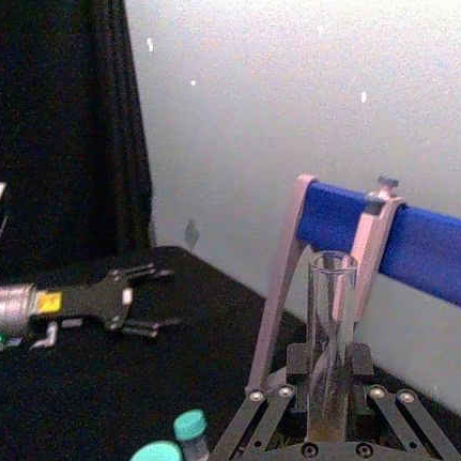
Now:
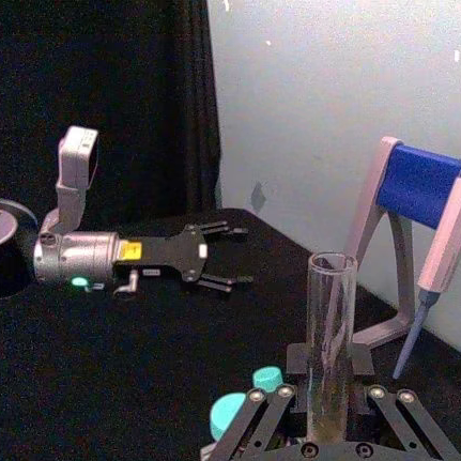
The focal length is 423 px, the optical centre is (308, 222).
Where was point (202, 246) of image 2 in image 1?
[126, 291]
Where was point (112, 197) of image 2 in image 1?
[32, 241]
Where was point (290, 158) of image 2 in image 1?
[219, 195]
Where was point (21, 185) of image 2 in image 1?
out of view
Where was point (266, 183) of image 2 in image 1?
[199, 219]
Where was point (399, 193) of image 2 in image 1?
[317, 227]
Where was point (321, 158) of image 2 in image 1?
[248, 194]
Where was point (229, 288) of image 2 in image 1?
[155, 332]
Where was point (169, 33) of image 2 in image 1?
[92, 72]
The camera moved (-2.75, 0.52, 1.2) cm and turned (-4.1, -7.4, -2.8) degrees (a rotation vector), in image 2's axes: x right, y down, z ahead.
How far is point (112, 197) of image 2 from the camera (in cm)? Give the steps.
Match in image 1: (32, 241)
Lens distortion: small
Without the rotation = (32, 241) rotated by (4.1, 7.4, 2.8) degrees = (104, 199)
Shift in x = 104 - 112 = -8 px, too small to triangulate
Estimated depth ~ 100.7 cm
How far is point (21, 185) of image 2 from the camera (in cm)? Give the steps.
Match in image 1: out of view, so can't triangulate
Estimated depth ~ 89.5 cm
